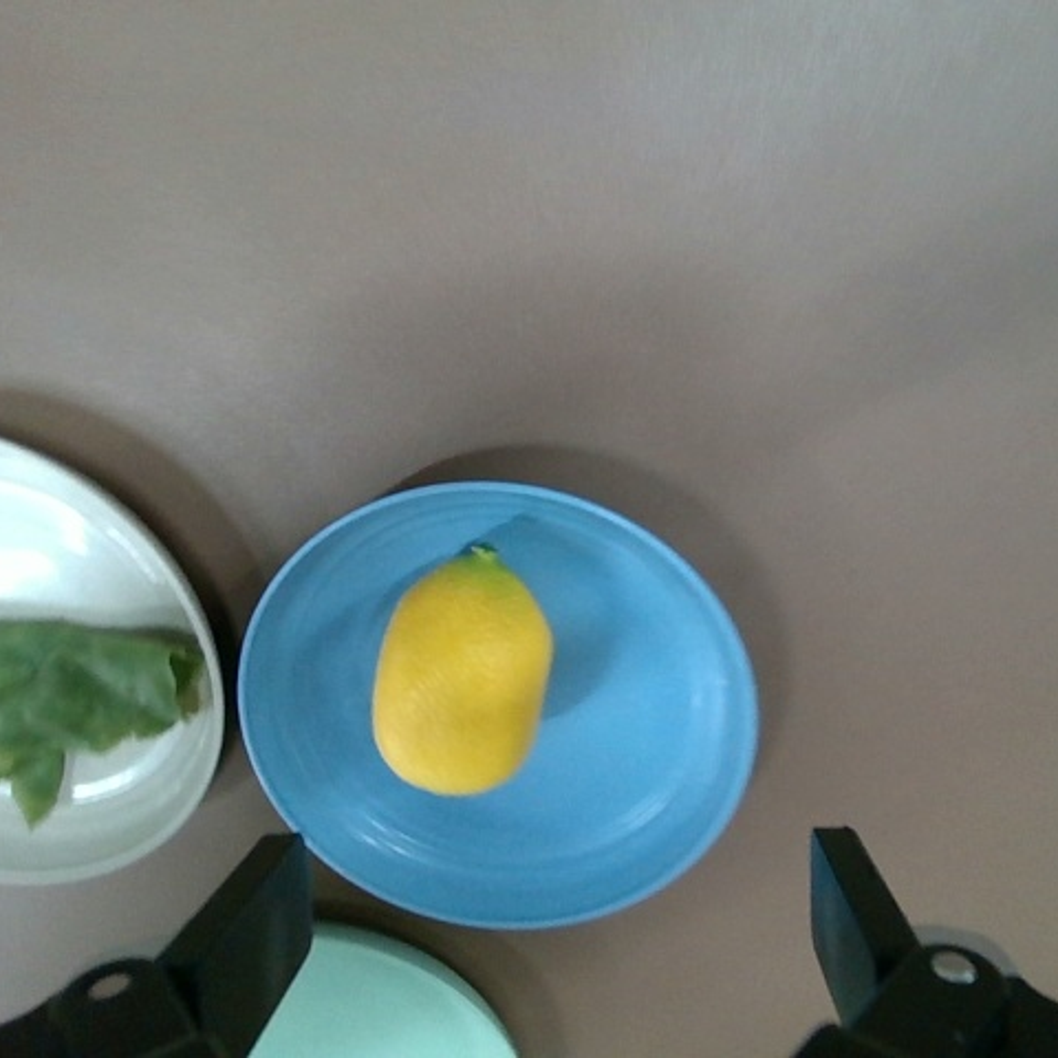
Do you know how wide the blue plate at [657, 763] is in cm? -> about 20.5cm
From the camera, how far is the lemon at [461, 675] in cm? -> about 28.1cm
